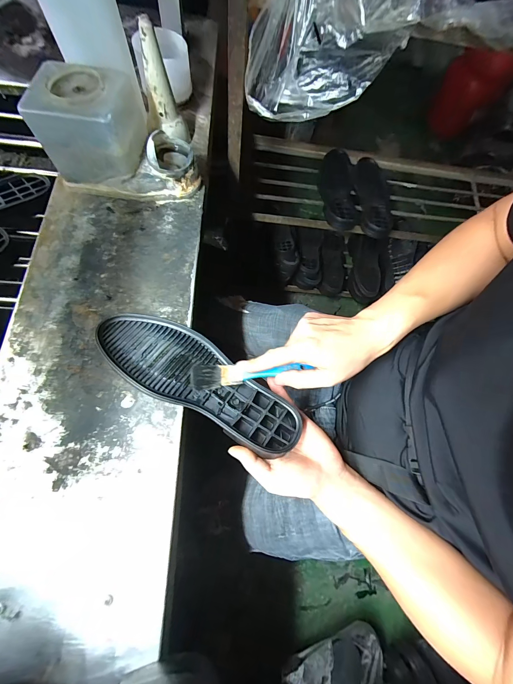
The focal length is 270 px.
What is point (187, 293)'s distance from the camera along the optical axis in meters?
0.393

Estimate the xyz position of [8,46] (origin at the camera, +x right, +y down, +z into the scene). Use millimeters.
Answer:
(-476, -567, 521)

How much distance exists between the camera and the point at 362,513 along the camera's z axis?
0.316 m

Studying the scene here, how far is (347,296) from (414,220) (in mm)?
384

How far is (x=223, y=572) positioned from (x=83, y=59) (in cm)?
124.4

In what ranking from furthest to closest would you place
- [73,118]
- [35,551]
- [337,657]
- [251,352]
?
1. [337,657]
2. [251,352]
3. [73,118]
4. [35,551]

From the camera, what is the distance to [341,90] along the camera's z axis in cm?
39.0

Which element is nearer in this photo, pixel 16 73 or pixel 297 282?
pixel 16 73

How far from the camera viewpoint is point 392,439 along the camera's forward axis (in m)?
0.336

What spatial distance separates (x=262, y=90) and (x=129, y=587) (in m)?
0.649

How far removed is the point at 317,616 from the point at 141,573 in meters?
0.910

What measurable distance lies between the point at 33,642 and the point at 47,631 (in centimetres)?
1.3

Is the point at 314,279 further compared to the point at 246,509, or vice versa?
the point at 314,279

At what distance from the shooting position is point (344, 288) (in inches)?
46.24

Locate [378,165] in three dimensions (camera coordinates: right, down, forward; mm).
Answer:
(387, -558, 859)

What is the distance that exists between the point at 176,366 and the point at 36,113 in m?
0.353

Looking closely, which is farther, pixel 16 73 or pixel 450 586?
pixel 16 73

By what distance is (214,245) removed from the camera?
130.2 cm

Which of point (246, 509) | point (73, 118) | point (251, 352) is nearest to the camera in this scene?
point (73, 118)

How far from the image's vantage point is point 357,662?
746 mm

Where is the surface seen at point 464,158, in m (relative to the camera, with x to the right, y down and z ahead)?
(1.038, -0.914, 1.354)

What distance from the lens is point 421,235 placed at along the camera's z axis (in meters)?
0.781

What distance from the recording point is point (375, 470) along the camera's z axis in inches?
13.49
